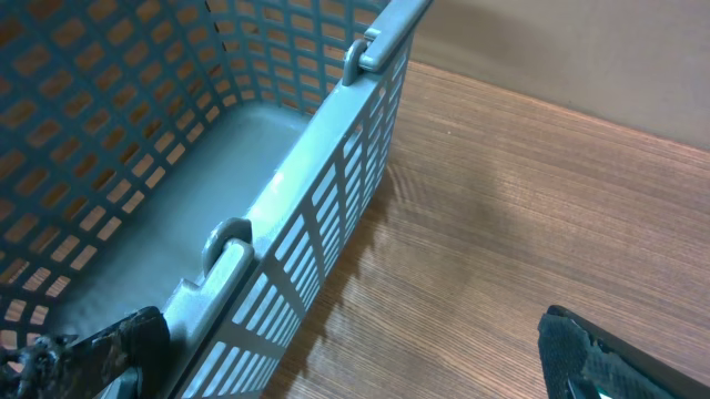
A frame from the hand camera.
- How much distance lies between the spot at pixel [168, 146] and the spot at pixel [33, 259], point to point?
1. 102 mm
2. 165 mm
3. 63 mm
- 2
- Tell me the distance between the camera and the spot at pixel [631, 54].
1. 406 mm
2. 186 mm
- 1
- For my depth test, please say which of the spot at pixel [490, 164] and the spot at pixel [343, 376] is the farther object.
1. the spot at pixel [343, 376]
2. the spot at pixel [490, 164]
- 2
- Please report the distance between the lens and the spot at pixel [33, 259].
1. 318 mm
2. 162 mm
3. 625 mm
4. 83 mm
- 1
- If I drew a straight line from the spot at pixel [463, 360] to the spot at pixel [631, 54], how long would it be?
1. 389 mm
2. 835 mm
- 1
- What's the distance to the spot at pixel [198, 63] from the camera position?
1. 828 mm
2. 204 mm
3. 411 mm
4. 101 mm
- 3
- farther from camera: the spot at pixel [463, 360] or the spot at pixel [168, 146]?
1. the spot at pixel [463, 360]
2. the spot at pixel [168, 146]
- 2
